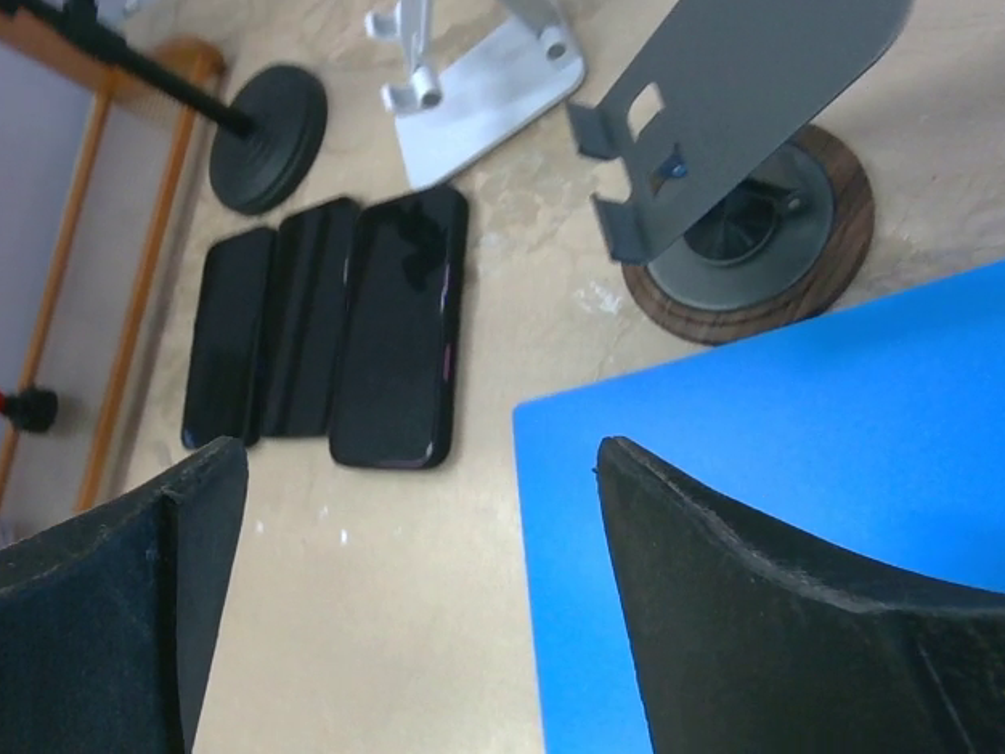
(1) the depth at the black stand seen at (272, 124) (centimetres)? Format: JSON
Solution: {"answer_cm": 46.7}
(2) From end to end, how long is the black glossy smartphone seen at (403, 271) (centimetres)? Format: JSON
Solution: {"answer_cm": 14.7}
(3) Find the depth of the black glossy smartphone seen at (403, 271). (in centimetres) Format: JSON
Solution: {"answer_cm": 37.3}
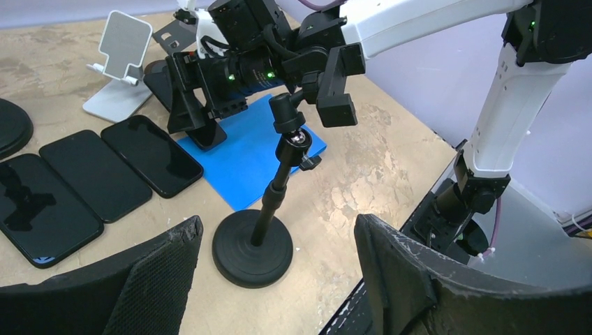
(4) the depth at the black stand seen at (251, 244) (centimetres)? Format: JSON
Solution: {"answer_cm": 40.7}
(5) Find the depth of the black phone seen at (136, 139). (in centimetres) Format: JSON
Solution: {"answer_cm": 45.0}
